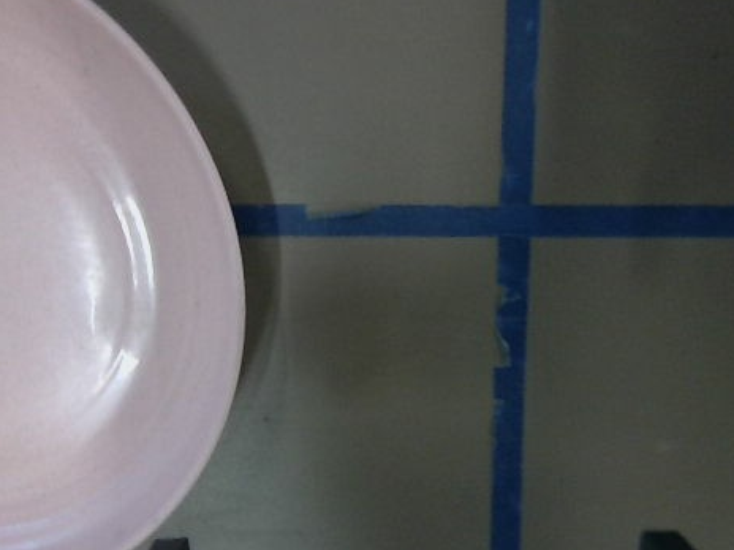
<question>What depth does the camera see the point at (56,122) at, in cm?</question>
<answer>21.7</answer>
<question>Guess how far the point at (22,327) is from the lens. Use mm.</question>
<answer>230</answer>
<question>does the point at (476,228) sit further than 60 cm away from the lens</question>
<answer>No</answer>
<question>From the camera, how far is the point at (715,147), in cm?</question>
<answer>22.2</answer>
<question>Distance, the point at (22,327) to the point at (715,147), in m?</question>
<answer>0.220</answer>
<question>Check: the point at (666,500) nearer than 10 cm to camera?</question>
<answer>No</answer>
